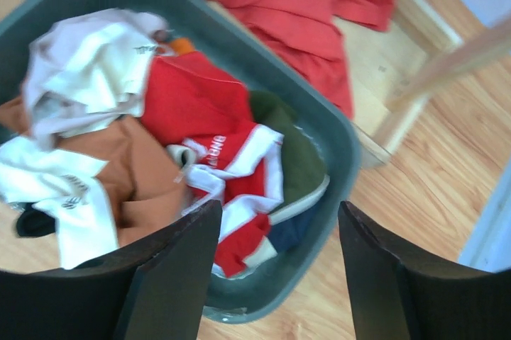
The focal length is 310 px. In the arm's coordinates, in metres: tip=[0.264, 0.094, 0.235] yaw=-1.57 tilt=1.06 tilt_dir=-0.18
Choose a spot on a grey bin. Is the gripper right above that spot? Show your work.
Grey bin: at (243, 299)
Going straight down, the gripper lands at: (244, 211)
Gap right in the image ≈ 0.014 m
Gap up in the image ≈ -0.090 m
Image right, in the arm's axes = (cos(yaw), sin(yaw)) = (cos(-1.57), sin(-1.57)) = (0.001, -1.000)
Image up, in the arm's axes = (-sin(yaw), cos(yaw)) = (1.000, 0.001)
Move = gap right × image right + gap up × image up = 0.014 × (0.001, -1.000) + (-0.090) × (1.000, 0.001) = (-0.090, -0.014) m
Target = tip + move = (0.264, 0.094) + (-0.090, -0.014) = (0.174, 0.080) m
Distance to move = √((-0.090)² + (-0.014)²) = 0.091 m
Lined up (within 0.02 m)? 0.091 ≥ 0.02, so no
